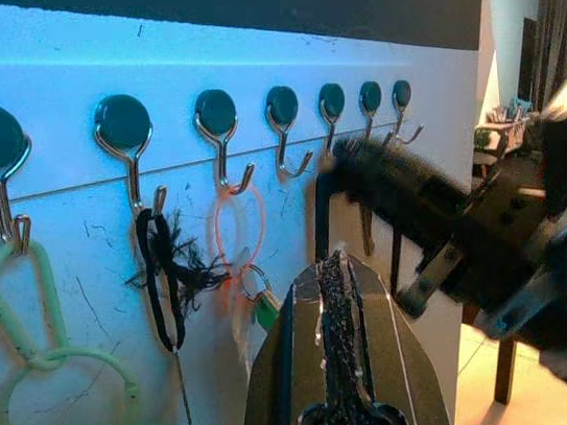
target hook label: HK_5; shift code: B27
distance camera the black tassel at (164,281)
163 mm
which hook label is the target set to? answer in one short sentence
the target hook label is HK_5.
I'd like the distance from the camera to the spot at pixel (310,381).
70 mm
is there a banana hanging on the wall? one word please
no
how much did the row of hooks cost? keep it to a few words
can't tell from the photo
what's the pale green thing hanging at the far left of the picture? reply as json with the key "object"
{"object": "pale green cord or loop"}
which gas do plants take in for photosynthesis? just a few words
carbon dioxide
